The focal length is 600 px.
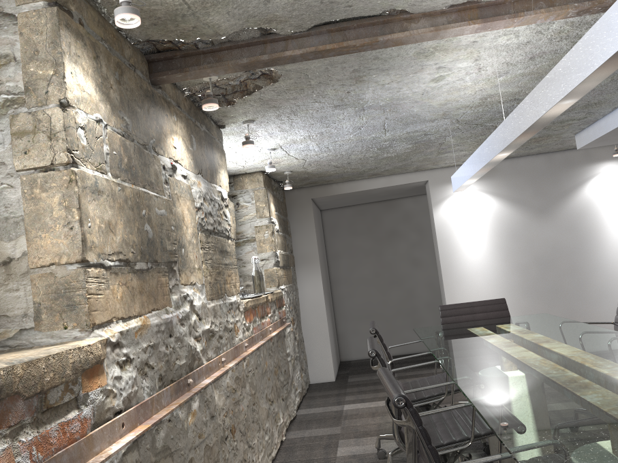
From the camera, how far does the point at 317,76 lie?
9.90ft

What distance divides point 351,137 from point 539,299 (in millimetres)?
3193

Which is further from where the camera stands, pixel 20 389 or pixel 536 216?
pixel 536 216

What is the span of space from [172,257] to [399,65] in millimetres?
1499

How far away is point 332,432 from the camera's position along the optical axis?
14.7ft

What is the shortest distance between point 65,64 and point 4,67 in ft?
0.58

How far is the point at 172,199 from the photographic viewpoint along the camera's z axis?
8.38 feet

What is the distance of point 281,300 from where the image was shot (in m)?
5.25

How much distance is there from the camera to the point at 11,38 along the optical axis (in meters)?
1.72

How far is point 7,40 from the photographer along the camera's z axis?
1722 millimetres

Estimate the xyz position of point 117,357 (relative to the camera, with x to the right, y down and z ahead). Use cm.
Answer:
(-57, 37, 178)

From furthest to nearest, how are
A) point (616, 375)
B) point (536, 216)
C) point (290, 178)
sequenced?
point (536, 216)
point (290, 178)
point (616, 375)

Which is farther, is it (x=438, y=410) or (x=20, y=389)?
(x=438, y=410)

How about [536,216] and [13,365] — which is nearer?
[13,365]

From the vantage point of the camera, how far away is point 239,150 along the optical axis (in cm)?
443

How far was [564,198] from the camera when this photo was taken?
21.2ft

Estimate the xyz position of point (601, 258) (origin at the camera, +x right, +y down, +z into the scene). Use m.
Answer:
(3.07, 0.28, 6.38)

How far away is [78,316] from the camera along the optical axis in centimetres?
166

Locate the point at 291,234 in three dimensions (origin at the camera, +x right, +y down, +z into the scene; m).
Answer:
(-0.19, 0.03, 6.70)

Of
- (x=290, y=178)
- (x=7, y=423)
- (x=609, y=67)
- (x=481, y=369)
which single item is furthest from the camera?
(x=290, y=178)

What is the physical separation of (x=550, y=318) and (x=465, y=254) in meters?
2.67

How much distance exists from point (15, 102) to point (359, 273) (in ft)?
21.3

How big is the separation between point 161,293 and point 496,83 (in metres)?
2.38
